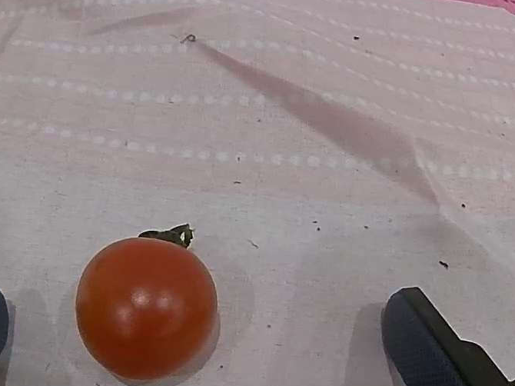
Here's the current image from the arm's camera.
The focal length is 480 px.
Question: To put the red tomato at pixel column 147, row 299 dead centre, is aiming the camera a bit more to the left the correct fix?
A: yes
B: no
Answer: A

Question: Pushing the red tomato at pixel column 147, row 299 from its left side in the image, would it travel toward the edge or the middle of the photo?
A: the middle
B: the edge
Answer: A

